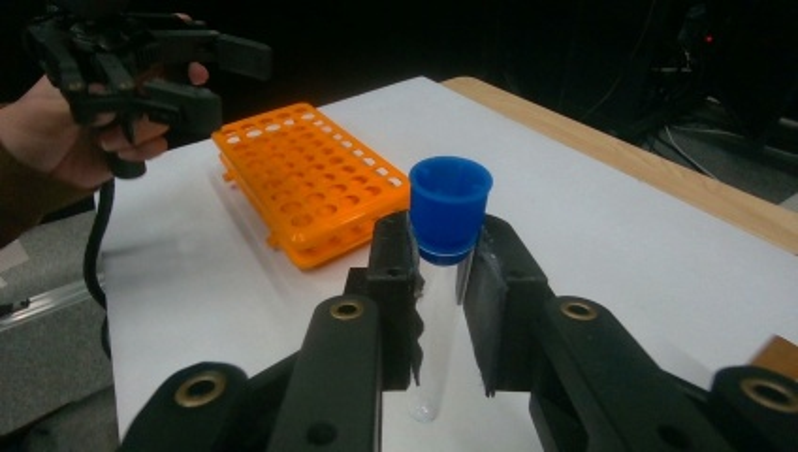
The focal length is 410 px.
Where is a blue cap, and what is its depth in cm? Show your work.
Position in the image: (450, 179)
Endpoints: (451, 157), (451, 262)
Size in pixels = 262 - 157 = 105 px
True size ≈ 2.2 cm
Depth = focal length · true size / size in pixels = 410 · 2.2 / 105 = 8.6 cm
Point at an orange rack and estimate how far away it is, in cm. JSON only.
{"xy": [320, 183], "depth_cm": 37.7}
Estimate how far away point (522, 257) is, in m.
0.08
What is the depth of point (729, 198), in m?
0.43
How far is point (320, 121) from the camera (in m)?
0.48
